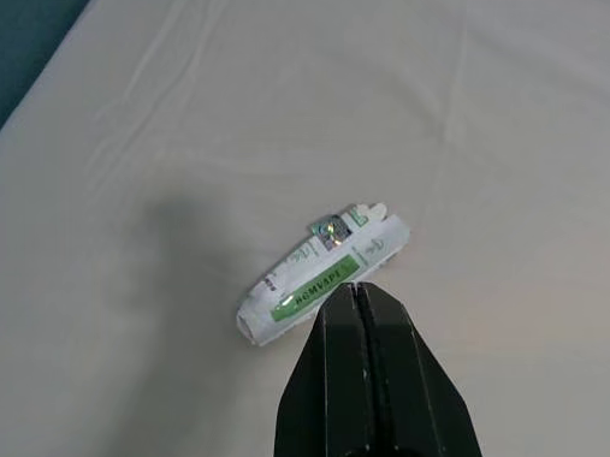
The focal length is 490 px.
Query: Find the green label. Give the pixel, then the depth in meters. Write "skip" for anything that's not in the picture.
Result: (324, 278), 0.318 metres
